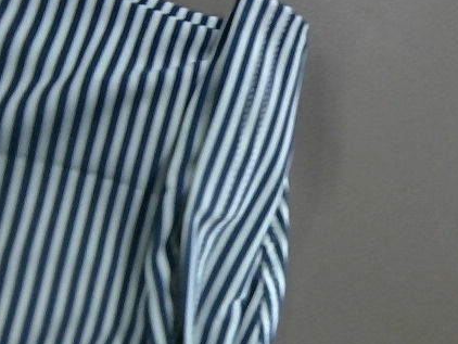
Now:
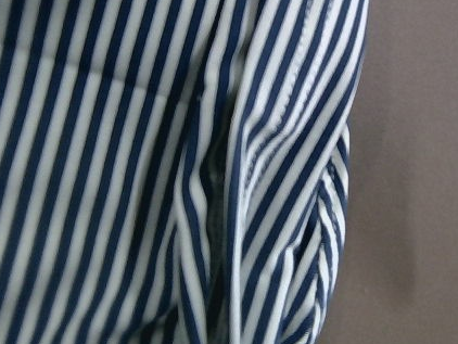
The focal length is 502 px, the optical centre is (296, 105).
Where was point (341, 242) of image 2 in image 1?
[280, 294]
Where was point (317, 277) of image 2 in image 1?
[259, 323]
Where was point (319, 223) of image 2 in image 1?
[261, 280]
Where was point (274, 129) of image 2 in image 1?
[218, 217]
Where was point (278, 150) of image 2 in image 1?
[225, 229]
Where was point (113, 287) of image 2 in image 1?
[106, 330]
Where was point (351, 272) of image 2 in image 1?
[290, 317]
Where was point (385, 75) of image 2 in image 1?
[318, 160]
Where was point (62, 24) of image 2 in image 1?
[67, 143]
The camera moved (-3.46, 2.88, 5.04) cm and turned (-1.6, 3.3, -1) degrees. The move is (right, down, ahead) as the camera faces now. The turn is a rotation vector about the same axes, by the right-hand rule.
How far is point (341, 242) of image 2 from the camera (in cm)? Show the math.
Same point in image 1: (280, 294)
Lens distortion: small
With the camera's turn undone = (280, 294) rotated by (1.6, -3.3, 1) degrees = (248, 278)
Disparity in x = 248 - 341 = -93 px
Pixels from centre = 248 - 296 = -48 px
Depth = (focal length · move right - pixels from centre · move ahead) / disparity = (502 · (-3.46) - (-48) · 5.04) / (-93) = (-1736.92 - (-241.92)) / (-93) = -1495 / (-93) = 16.1 cm
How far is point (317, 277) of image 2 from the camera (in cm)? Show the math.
Same point in image 1: (259, 323)
Lens distortion: small
With the camera's turn undone = (259, 323) rotated by (1.6, -3.3, 1) degrees = (227, 307)
Disparity in x = 227 - 317 = -90 px
Pixels from centre = 227 - 296 = -69 px
Depth = (focal length · move right - pixels from centre · move ahead) / disparity = (502 · (-3.46) - (-69) · 5.04) / (-90) = (-1736.92 - (-347.76)) / (-90) = -1389.16 / (-90) = 15.4 cm
